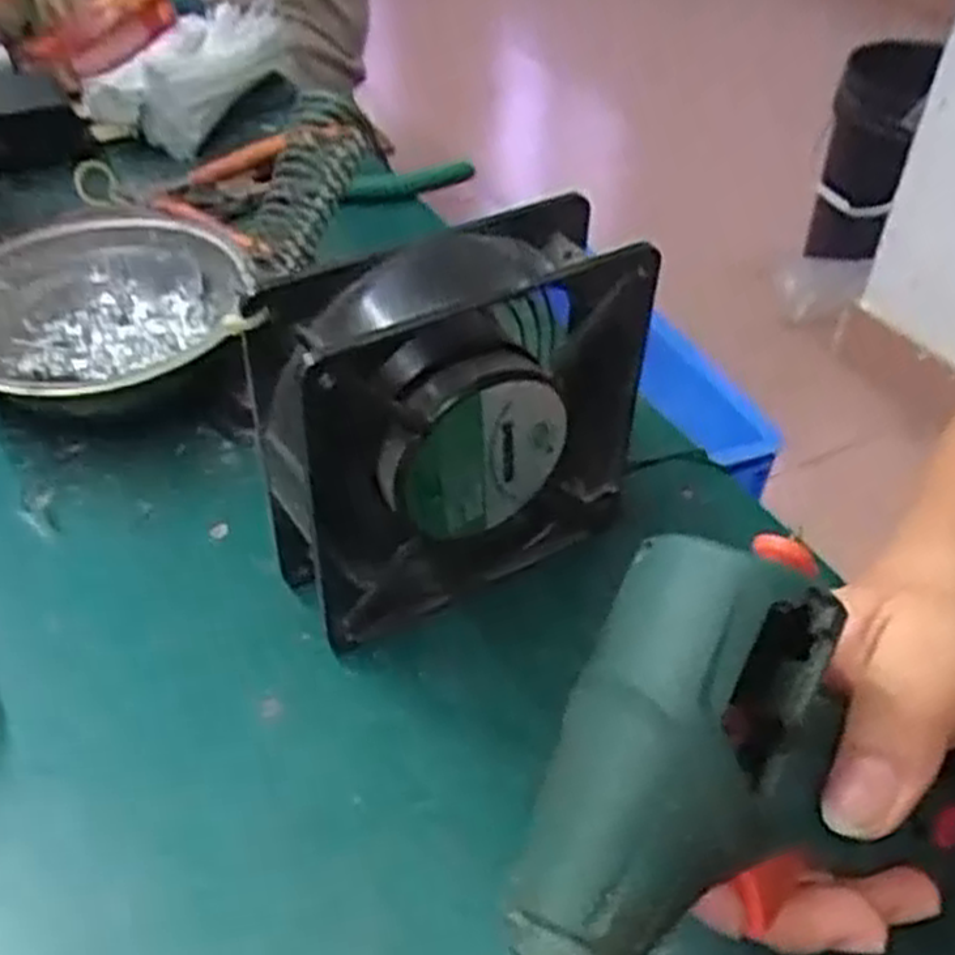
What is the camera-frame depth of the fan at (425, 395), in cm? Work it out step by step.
Edges: (250, 399), (660, 271)
Physical size across the line of sight ≈ 13.7 cm
Apparent size = √((660 − 250)² + (399 − 271)²) = 430 px
Focal length ≈ 1040 px
Depth = focal length × physical size / apparent size = 1040 × 13.7 / 430 = 33.1 cm
